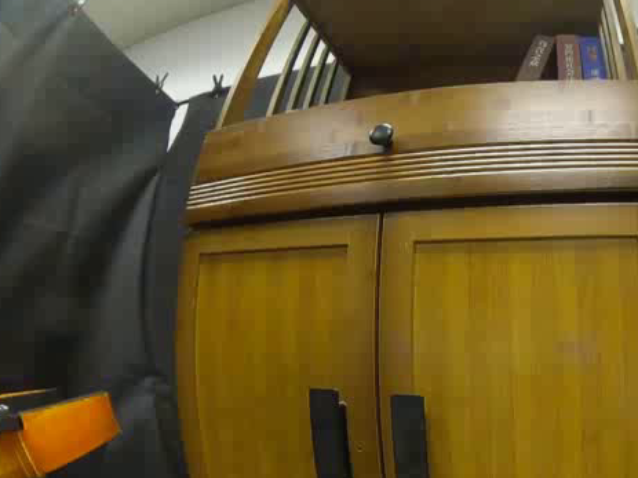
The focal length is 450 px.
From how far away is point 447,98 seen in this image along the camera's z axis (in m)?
0.476

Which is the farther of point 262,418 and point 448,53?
point 448,53

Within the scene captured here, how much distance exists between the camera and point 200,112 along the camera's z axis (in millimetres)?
1606

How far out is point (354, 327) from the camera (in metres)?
0.436

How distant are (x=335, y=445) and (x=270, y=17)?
83.7 cm

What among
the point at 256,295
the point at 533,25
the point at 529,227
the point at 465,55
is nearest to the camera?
the point at 529,227

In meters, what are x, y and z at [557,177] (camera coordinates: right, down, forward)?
(0.222, -0.073, 0.373)

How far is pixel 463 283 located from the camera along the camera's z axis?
393 millimetres

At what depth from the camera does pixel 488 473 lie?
1.094 ft

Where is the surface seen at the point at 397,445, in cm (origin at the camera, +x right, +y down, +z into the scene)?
(5.7, 21.3, 36.3)

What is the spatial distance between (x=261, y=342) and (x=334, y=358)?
0.098 metres

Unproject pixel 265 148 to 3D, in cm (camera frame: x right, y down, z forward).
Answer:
(-7.9, -13.2, 57.7)

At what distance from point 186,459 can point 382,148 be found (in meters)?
0.509

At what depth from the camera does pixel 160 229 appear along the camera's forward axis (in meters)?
1.451

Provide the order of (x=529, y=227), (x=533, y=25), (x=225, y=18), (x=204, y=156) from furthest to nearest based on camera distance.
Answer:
(x=225, y=18) → (x=533, y=25) → (x=204, y=156) → (x=529, y=227)

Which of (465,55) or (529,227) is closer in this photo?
(529,227)

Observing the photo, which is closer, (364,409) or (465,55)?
(364,409)

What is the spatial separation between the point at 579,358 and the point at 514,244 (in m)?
0.136

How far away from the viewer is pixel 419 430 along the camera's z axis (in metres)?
0.355

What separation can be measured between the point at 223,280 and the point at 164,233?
987mm

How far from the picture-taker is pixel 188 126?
1.605m

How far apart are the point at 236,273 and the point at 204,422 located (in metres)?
0.210

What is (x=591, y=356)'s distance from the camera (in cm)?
31.2
